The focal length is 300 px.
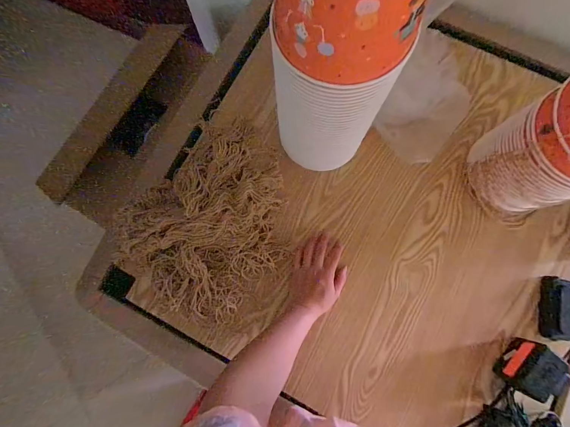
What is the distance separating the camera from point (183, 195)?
51.8 cm

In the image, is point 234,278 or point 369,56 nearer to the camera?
point 369,56

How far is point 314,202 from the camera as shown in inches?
22.77

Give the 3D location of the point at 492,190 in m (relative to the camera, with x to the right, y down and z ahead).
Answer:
(0.369, -0.040, 0.532)

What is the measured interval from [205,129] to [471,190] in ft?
1.738

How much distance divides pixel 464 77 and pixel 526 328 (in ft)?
1.622

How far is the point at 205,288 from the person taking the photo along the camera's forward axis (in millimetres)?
533

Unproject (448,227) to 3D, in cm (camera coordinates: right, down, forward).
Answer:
(30.8, 2.6, 56.6)

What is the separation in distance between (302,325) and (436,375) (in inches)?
10.55

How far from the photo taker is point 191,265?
0.520 meters

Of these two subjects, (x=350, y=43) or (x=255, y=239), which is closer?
(x=350, y=43)

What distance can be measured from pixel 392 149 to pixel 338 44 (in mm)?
358

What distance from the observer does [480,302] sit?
1.793ft

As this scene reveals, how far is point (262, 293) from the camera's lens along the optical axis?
21.53 inches

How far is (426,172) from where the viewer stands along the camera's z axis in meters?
0.575

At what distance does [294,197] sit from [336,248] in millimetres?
125

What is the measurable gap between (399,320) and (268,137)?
16.68 inches

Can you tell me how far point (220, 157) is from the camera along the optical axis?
565 mm

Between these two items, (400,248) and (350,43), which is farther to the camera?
(400,248)

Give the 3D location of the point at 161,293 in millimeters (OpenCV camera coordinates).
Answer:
(-223, 144, 542)

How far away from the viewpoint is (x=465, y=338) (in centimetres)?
53.7
